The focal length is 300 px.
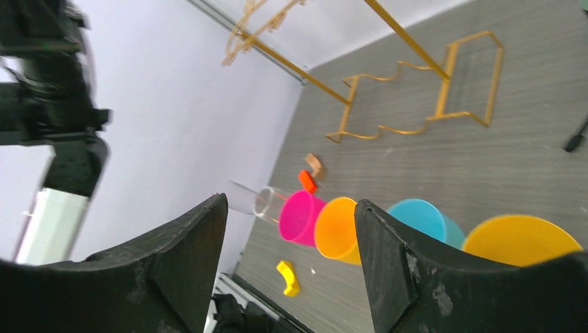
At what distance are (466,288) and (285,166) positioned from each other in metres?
0.84

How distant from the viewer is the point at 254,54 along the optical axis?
0.99 m

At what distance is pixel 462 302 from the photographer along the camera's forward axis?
5.5 centimetres

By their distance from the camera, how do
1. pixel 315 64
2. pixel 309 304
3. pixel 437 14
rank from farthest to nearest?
1. pixel 315 64
2. pixel 437 14
3. pixel 309 304

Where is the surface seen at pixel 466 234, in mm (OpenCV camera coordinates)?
(242, 96, 423)

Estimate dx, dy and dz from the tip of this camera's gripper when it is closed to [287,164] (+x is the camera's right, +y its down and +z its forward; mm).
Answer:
(-22, -27, 743)

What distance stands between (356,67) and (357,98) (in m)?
0.12

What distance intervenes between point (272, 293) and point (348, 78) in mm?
584

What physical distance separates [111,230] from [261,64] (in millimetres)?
668

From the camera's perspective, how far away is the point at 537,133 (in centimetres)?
40.3

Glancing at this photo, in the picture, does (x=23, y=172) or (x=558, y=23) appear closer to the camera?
(x=558, y=23)

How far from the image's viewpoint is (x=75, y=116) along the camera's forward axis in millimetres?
364

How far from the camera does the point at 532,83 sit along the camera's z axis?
43.4cm

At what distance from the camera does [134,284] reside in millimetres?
63

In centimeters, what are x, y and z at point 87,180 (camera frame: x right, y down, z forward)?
(-27.4, 1.6, 39.1)

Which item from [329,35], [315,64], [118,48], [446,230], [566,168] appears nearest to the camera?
[446,230]

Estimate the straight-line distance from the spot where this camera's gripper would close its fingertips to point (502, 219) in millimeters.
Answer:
200

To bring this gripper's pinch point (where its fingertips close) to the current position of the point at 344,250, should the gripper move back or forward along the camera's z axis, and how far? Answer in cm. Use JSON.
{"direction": "forward", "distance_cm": 27.2}

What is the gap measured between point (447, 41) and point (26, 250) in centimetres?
76.6

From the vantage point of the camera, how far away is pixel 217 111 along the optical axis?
923 millimetres

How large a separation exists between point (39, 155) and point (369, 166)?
2.437 ft

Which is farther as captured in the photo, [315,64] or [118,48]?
[315,64]

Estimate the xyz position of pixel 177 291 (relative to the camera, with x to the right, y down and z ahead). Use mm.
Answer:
(-34, 36, 87)

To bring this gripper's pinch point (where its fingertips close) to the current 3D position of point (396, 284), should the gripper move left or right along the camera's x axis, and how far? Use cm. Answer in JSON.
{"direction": "right", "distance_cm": 3.3}

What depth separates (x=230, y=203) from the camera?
592 millimetres

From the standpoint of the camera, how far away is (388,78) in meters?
0.69
